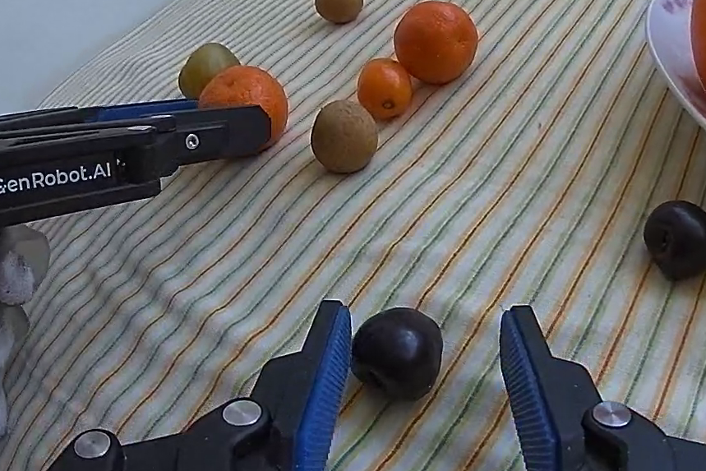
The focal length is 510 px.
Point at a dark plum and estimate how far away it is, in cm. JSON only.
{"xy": [399, 353], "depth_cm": 12.0}
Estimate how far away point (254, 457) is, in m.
0.067
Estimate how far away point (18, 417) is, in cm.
12.9
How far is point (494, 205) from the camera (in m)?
0.169
